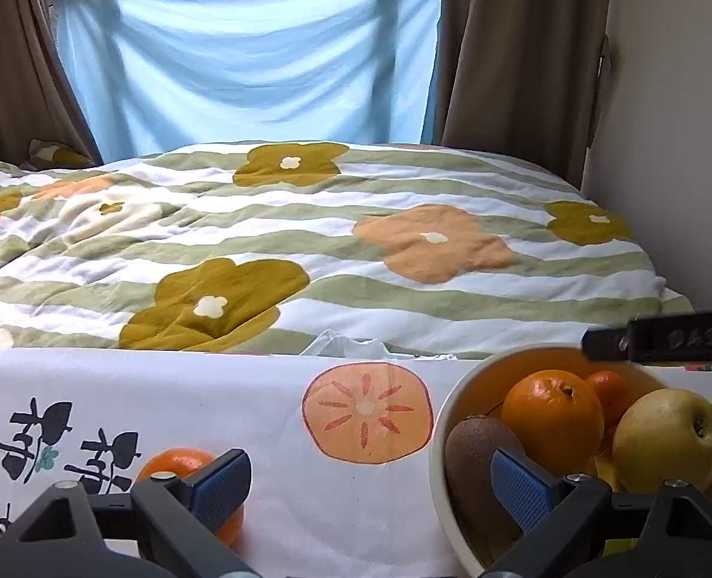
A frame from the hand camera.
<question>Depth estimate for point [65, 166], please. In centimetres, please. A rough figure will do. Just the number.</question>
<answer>130</answer>
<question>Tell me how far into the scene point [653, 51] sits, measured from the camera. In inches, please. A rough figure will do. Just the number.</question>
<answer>34</answer>
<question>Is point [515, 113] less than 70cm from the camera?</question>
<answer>No.</answer>
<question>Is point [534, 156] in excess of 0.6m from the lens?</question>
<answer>Yes.</answer>
